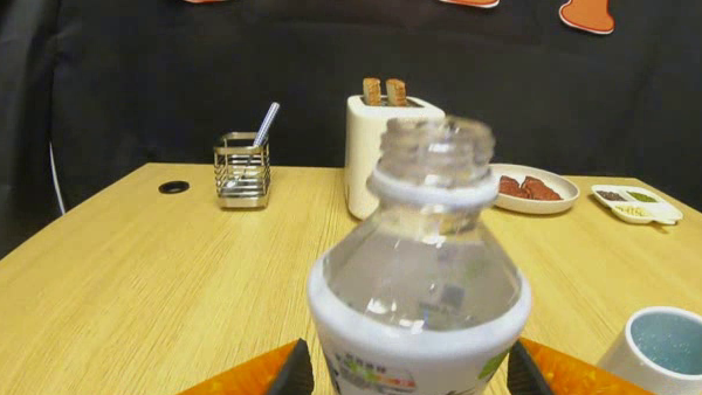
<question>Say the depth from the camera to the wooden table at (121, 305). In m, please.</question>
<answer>It's 0.292 m away.</answer>
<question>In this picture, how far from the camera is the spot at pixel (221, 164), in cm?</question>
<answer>Roughly 48.4 cm from the viewpoint.</answer>
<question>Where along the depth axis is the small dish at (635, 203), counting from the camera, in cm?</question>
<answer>The camera is 53.9 cm from the small dish at (635, 203).</answer>
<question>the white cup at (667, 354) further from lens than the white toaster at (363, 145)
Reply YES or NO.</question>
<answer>NO.</answer>
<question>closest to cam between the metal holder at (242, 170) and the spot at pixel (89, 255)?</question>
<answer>The spot at pixel (89, 255), by the look of it.</answer>
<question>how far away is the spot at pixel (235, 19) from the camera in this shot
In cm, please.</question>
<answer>Maybe 64.2 cm.</answer>
